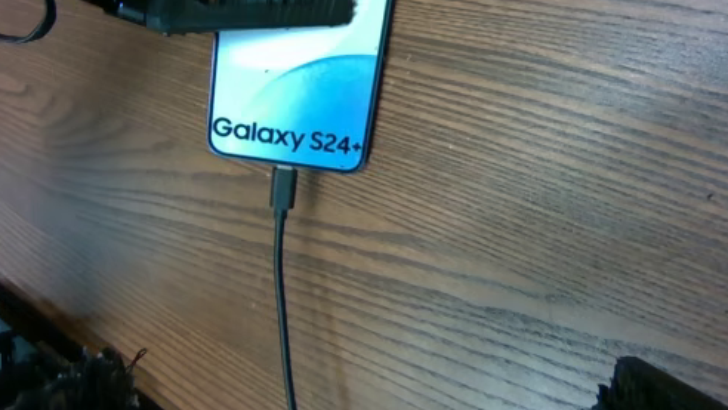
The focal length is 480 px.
Please report the distance between the lens and point (713, 357). Roughly is fine.
Answer: The depth is 7 inches.
What's the camera's distance to point (98, 202)? Roughly is fine.
Answer: Point (98, 202) sits about 14 inches away.
Point (580, 187): less than 18 inches from camera?
Answer: Yes
